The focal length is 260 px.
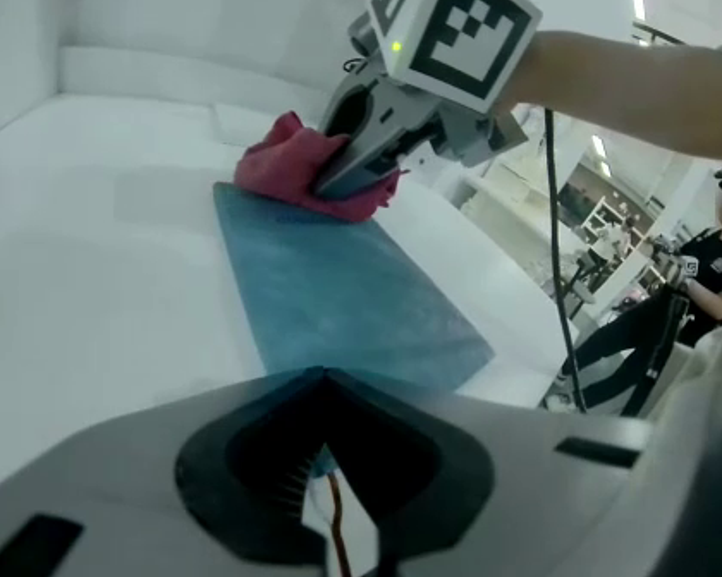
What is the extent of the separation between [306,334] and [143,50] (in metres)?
0.531

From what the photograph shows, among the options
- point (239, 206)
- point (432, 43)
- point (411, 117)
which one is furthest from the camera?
point (239, 206)

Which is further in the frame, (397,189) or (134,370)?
(397,189)

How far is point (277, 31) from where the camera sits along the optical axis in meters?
0.323

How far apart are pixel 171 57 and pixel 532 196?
4.242 feet

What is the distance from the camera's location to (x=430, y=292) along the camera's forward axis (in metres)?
0.218

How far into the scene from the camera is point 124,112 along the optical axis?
21.6 centimetres

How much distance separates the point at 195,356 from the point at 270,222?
0.387ft

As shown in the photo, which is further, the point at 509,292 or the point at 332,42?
the point at 332,42

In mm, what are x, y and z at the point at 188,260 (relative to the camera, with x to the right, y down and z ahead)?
(-105, -14, 136)

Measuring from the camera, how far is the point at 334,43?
39.0 centimetres

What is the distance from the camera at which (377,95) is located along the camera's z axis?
0.477 ft

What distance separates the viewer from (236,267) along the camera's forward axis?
0.148 meters

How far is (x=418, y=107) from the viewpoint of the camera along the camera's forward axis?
12.3cm

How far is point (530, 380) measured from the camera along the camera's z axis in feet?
0.684

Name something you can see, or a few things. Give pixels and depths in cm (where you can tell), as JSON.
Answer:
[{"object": "cable", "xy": [556, 244]}, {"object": "cloth", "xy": [291, 162], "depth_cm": 16.6}]

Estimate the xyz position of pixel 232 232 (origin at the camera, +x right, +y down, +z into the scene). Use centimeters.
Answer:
(-8.9, -3.7, 16.3)

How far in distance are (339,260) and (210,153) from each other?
0.671 ft
